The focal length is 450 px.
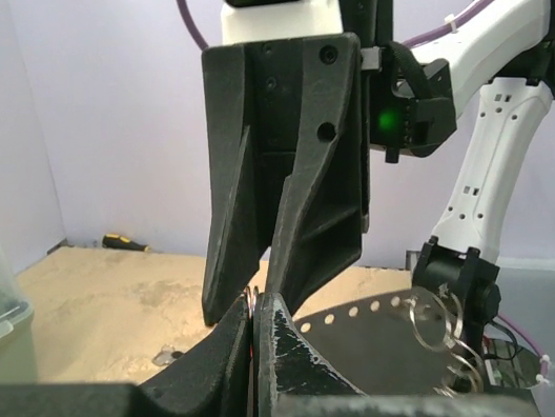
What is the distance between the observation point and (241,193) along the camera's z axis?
0.615 feet

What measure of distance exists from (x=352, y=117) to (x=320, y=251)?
0.197 ft

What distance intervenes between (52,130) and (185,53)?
347mm

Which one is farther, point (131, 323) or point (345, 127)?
point (131, 323)

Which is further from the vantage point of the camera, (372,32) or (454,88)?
(454,88)

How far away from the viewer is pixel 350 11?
0.848ft

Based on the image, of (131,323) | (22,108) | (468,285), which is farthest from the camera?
(22,108)

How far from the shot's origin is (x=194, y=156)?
0.87 m

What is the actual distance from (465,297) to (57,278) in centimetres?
69.1

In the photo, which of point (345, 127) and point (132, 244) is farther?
point (132, 244)

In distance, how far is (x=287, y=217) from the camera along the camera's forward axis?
0.17 metres

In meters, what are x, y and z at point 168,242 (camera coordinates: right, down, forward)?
(-0.229, 0.073, 0.954)

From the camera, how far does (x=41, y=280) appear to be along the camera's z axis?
0.81 m

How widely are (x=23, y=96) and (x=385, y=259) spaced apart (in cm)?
76.4

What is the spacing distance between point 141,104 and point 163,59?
0.319 ft

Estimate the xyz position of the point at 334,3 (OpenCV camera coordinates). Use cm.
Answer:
(2.6, -9.4, 21.0)

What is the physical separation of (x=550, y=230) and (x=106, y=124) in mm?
832

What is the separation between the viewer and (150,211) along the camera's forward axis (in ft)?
3.08

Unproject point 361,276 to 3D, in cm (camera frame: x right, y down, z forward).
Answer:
(14.3, 11.6, 76.5)

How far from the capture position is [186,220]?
923 millimetres

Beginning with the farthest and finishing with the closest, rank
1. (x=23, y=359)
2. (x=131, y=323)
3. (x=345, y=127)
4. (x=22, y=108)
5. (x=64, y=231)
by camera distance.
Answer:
(x=64, y=231) > (x=22, y=108) > (x=131, y=323) > (x=23, y=359) > (x=345, y=127)

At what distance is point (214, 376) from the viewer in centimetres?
8.4

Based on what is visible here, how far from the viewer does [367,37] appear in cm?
26.8
